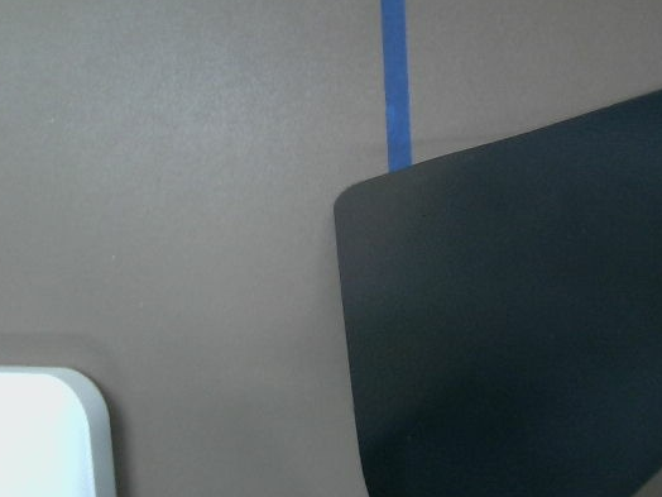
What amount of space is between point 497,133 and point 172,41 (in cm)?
15.2

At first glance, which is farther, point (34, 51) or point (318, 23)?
point (34, 51)

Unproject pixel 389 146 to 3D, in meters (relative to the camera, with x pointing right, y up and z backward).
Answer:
(0.024, 0.041, -0.236)

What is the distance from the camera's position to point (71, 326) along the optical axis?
299 mm

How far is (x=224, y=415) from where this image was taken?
0.27 metres

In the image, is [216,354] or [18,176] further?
[18,176]

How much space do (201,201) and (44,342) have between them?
12.0 centimetres

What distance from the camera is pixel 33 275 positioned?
305 millimetres

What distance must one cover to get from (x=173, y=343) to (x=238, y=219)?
69 mm

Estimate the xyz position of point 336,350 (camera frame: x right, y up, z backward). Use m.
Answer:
(0.002, -0.044, -0.251)

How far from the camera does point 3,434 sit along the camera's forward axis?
0.947ft

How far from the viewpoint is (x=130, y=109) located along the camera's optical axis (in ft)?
0.91

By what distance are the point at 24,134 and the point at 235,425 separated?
0.18 metres

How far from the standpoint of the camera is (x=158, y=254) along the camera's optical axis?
0.910ft

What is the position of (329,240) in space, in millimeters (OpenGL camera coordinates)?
(-1, 3, -249)

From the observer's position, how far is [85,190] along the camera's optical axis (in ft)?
0.95

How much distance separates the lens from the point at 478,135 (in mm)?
223

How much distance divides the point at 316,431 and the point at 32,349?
16.2cm

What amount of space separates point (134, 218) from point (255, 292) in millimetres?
72

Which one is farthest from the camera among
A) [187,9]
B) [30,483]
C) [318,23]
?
[30,483]

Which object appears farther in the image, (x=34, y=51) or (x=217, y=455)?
(x=34, y=51)

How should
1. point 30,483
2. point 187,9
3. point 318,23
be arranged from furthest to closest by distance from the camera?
point 30,483 > point 187,9 > point 318,23

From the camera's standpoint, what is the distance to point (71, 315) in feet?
0.98
